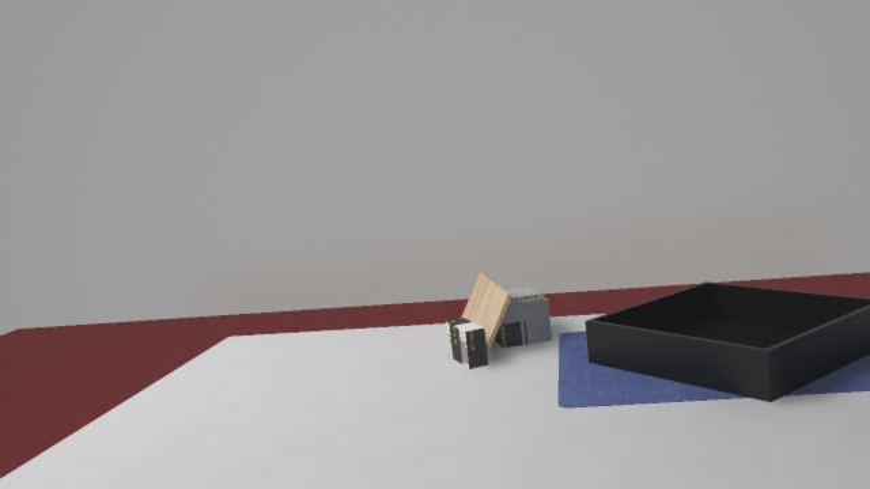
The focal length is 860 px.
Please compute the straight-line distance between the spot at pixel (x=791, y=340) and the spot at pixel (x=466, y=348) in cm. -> 34cm
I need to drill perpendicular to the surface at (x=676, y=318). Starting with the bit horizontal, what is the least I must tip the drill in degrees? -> 0 deg
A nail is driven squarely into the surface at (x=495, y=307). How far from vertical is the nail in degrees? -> 62 deg
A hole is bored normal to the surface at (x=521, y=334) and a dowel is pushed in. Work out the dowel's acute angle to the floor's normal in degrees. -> 90 deg
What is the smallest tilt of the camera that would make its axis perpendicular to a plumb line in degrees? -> 8 deg
